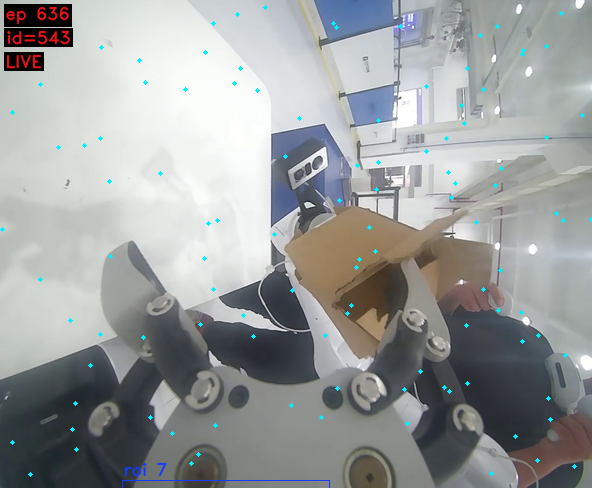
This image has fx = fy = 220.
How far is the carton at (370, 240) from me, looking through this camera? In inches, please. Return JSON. {"result_in": 6}
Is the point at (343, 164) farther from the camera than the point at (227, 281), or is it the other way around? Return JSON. {"result": "point at (343, 164)"}
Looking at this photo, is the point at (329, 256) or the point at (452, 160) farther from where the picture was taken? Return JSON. {"result": "point at (452, 160)"}
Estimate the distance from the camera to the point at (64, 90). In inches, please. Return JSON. {"result_in": 9}
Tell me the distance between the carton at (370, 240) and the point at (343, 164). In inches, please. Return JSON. {"result_in": 41}
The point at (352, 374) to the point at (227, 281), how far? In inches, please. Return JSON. {"result_in": 20}
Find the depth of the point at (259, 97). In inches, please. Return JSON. {"result_in": 25}
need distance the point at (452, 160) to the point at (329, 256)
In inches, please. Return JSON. {"result_in": 256}
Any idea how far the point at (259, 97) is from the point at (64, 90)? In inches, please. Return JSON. {"result_in": 20}
